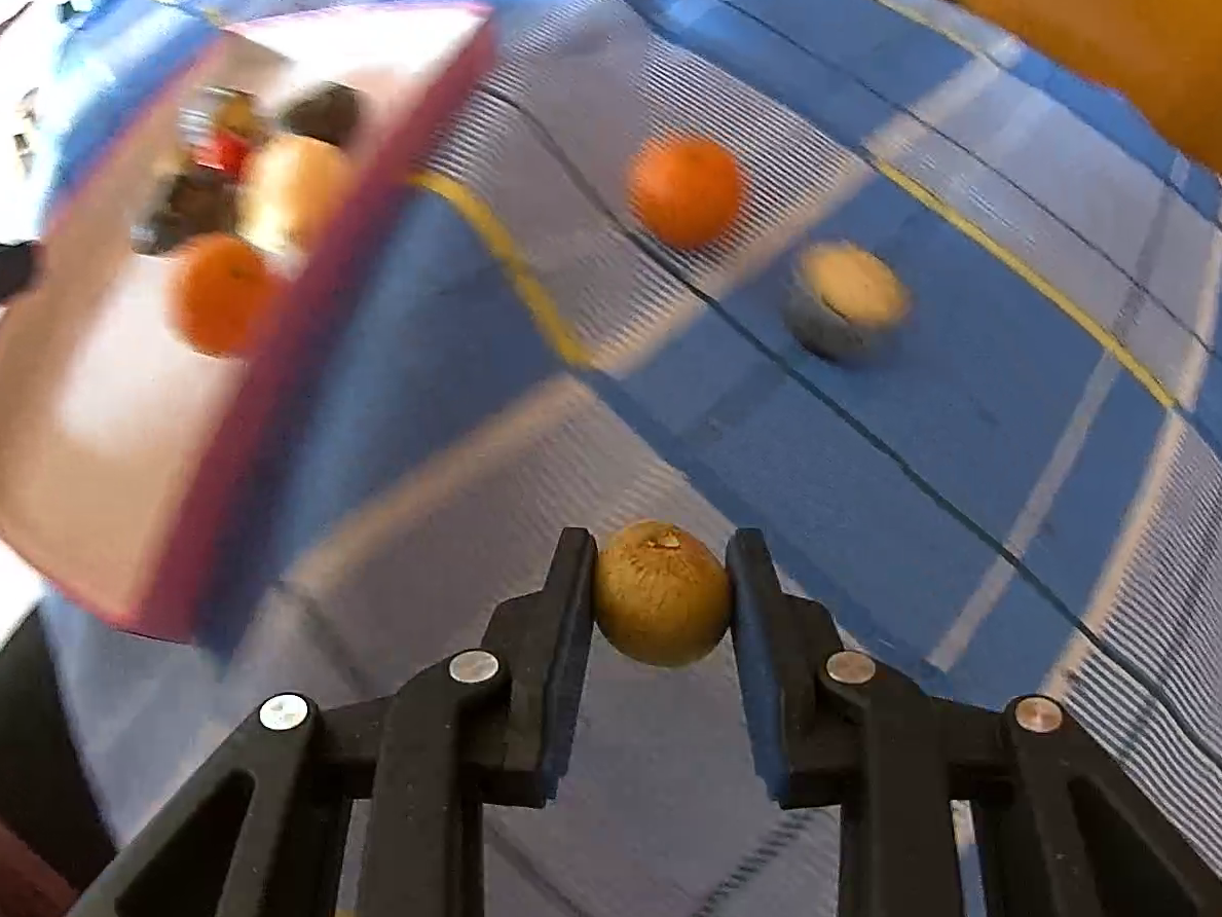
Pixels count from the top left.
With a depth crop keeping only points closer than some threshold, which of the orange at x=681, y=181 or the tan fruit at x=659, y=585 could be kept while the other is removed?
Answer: the tan fruit
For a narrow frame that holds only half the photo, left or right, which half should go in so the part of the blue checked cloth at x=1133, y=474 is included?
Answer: right
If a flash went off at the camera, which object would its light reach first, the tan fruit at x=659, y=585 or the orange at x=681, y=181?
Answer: the tan fruit
